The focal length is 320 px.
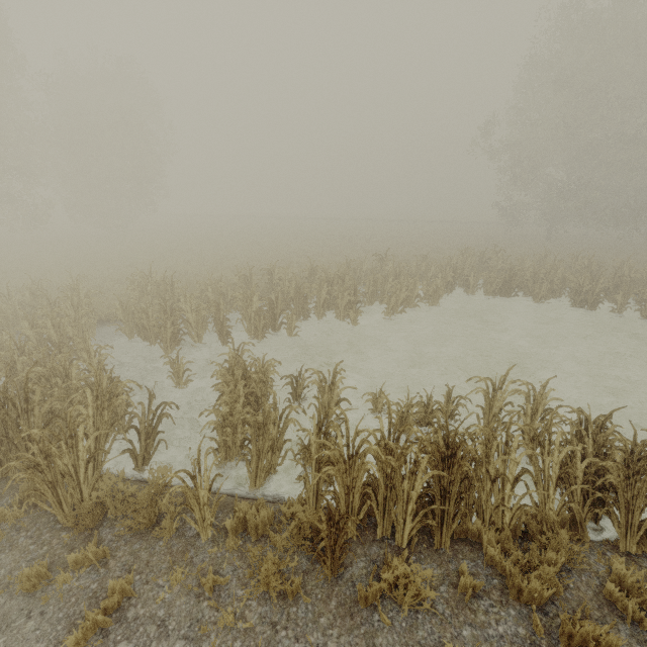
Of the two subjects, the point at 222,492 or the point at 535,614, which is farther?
the point at 222,492

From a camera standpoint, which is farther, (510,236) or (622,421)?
(510,236)

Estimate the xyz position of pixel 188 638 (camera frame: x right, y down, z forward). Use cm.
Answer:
(-148, 346, 356)

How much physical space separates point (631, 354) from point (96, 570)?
15930 mm

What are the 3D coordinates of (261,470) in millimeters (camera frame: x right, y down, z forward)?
(-1098, 2598, 5715)

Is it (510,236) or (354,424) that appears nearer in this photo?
(354,424)

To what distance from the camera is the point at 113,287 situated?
15.7 meters

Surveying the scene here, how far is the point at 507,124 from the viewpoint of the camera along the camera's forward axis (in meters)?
32.0

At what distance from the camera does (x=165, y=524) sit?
448cm

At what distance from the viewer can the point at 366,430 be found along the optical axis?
4395mm

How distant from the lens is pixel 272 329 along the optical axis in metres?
11.8

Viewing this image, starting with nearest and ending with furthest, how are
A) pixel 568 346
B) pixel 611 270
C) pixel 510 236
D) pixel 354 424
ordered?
1. pixel 354 424
2. pixel 568 346
3. pixel 611 270
4. pixel 510 236

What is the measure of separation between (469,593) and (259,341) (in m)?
8.83

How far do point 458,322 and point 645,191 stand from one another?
85.1 feet

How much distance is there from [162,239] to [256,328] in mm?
26947

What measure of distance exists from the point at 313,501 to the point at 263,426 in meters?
1.62

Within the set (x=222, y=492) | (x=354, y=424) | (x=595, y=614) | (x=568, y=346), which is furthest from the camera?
(x=568, y=346)

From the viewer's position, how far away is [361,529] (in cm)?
477

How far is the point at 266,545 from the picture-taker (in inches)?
177

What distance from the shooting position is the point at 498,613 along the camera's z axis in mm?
3789

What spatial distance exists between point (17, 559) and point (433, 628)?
5.36m

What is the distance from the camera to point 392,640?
3.55 metres
